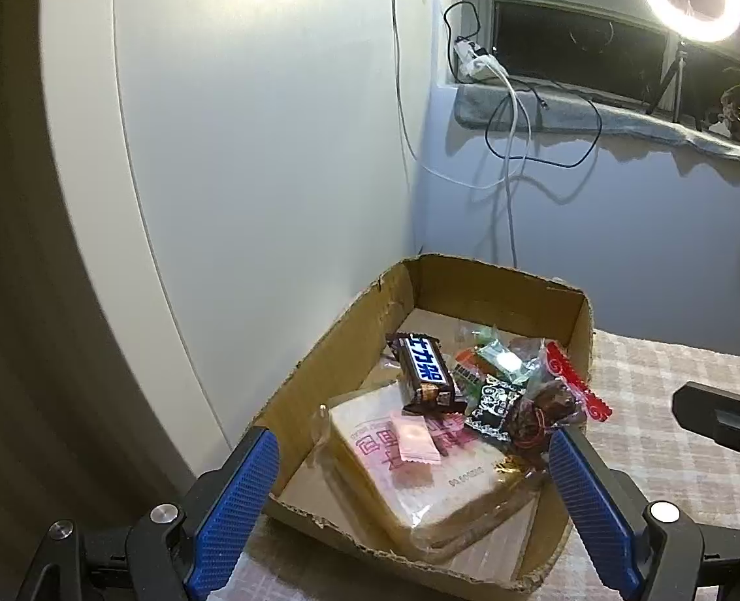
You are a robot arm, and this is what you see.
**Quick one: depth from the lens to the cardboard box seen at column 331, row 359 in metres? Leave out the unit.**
0.28

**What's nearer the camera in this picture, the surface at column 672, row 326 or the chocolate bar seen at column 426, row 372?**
chocolate bar seen at column 426, row 372

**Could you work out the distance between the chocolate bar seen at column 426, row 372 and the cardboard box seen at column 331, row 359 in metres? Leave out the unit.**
0.07

